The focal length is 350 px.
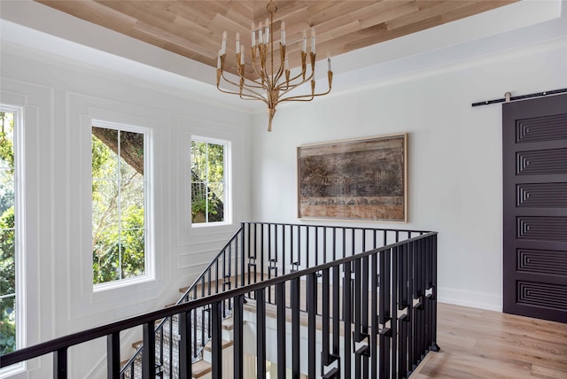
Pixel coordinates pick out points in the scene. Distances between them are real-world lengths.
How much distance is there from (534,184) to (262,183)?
3.57 metres

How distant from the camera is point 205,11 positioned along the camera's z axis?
3.47 m

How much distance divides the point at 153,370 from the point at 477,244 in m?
3.65

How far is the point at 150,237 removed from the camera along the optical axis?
4.45 m

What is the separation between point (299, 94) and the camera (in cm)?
479

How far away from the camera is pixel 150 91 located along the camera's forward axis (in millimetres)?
4422

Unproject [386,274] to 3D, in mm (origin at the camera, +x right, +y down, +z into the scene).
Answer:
(623, 516, 2139)

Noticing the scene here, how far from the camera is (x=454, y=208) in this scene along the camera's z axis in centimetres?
389

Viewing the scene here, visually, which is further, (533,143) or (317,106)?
(317,106)

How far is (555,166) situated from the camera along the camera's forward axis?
10.8 feet

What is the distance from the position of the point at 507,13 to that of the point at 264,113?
11.3ft

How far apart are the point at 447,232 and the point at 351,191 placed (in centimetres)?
126

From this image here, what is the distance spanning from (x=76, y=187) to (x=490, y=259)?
14.4 feet

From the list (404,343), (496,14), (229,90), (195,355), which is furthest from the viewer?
(229,90)

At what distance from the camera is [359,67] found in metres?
3.93

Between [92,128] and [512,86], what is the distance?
4.51 m

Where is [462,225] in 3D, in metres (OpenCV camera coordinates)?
(1.95, 0.39, 3.84)

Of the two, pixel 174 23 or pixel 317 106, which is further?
pixel 317 106

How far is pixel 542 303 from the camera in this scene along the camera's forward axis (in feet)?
11.0

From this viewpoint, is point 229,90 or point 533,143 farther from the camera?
point 229,90

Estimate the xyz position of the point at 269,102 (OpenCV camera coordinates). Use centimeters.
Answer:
(-10, -66, 266)

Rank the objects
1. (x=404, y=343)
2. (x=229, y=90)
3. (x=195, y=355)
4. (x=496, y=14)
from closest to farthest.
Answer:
(x=404, y=343) → (x=496, y=14) → (x=195, y=355) → (x=229, y=90)

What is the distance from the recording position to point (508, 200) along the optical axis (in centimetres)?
354
